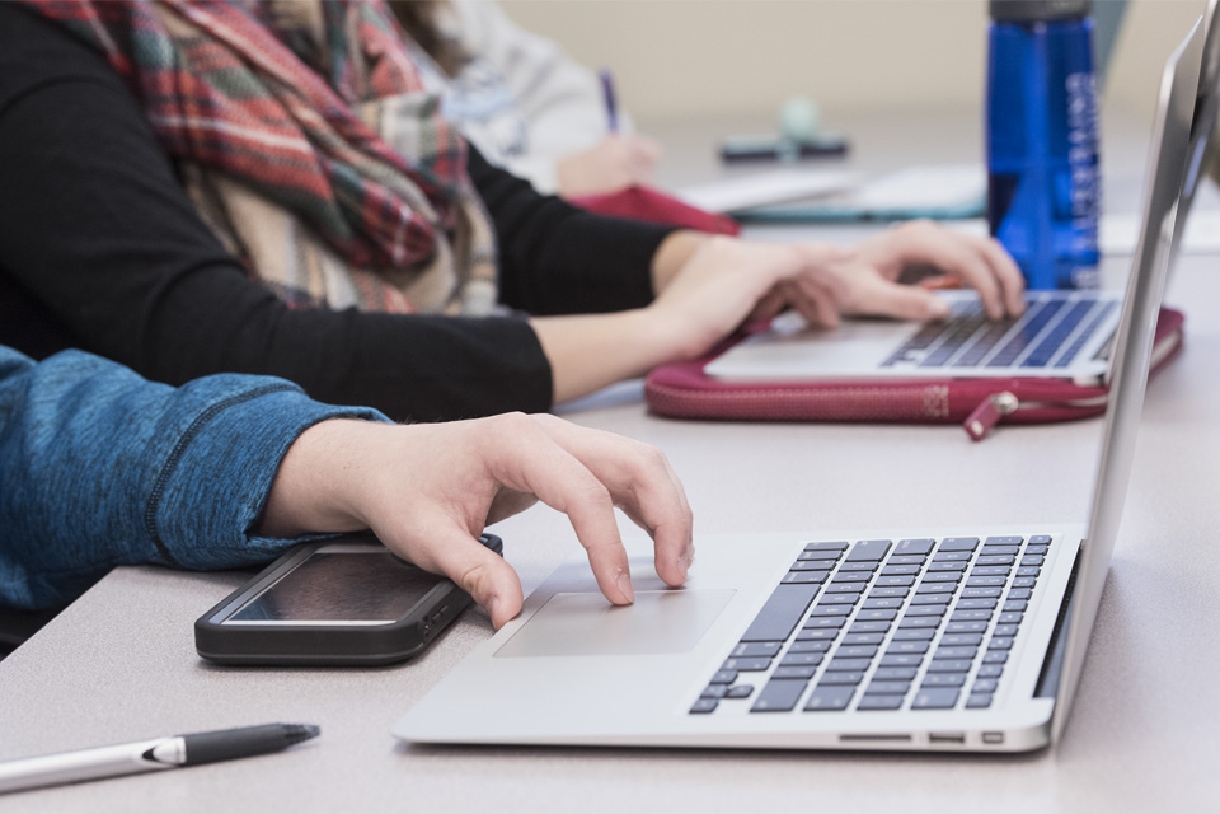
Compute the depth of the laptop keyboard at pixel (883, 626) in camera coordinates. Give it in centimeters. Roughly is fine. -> 71 cm
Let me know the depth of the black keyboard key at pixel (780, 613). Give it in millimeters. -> 738 mm
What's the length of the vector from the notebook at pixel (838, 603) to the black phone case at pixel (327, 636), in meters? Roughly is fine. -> 0.19 m
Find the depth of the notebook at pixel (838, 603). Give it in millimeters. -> 740 mm
